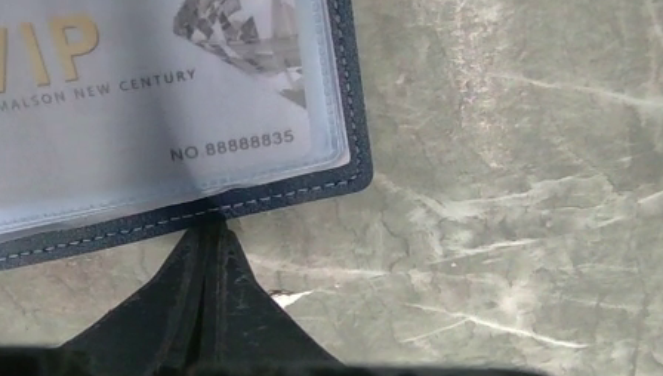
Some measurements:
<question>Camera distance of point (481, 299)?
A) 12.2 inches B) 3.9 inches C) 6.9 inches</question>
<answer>C</answer>
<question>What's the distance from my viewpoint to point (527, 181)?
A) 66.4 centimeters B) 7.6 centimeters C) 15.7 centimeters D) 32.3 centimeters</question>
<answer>C</answer>
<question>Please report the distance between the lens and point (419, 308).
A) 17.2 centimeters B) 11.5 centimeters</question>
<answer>A</answer>
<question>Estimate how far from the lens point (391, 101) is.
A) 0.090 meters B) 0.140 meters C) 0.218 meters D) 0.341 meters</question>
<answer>B</answer>
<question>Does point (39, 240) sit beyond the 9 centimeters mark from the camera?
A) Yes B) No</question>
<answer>A</answer>
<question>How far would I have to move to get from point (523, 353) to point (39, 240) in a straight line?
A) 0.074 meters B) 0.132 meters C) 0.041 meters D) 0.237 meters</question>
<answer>B</answer>
